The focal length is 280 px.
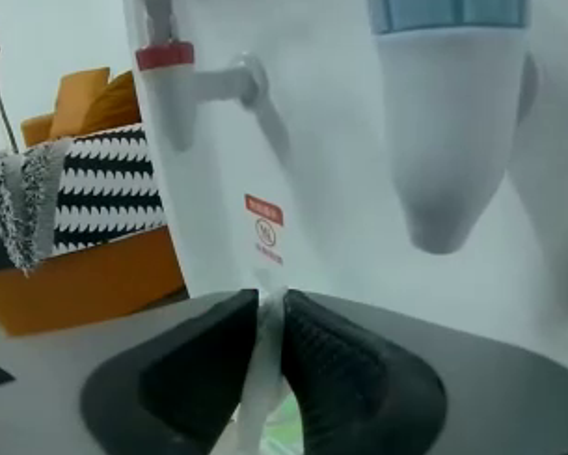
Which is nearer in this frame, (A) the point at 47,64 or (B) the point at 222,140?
(B) the point at 222,140

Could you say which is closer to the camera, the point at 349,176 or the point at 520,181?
the point at 520,181

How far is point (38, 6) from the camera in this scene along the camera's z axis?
135.6cm

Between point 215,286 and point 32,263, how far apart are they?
0.403 meters

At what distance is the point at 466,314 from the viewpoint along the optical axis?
0.099 meters

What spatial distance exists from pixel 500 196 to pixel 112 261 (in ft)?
1.962

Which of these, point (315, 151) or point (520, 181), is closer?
point (520, 181)

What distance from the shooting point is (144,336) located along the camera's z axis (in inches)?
2.96

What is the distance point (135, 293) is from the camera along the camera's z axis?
23.27 inches

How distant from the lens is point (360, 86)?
88 mm

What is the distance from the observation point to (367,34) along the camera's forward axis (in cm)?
7.5

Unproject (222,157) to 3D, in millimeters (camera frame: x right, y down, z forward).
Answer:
(-40, -44, 174)

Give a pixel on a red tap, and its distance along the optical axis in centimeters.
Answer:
(174, 56), 9.1 centimeters

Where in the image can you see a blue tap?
(444, 0)

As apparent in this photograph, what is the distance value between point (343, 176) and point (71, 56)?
2.775m

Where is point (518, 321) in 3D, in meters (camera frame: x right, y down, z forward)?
(0.081, 0.037, 0.084)

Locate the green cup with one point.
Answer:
(282,422)

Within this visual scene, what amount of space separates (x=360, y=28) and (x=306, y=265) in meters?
0.121

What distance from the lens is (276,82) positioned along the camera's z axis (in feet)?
0.376

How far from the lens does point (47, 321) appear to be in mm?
483
